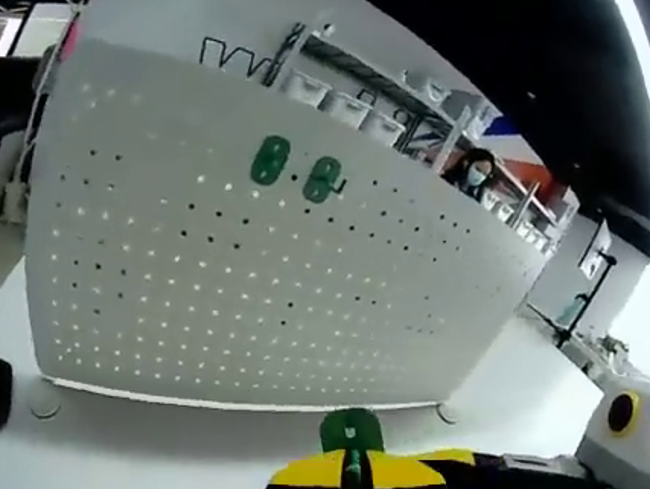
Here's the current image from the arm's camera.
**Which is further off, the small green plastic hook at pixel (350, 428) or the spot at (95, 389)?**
The spot at (95, 389).

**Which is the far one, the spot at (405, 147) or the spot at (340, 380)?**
The spot at (405, 147).

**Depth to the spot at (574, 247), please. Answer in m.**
About 4.17 metres.

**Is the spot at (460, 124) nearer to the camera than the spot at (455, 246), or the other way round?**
The spot at (455, 246).

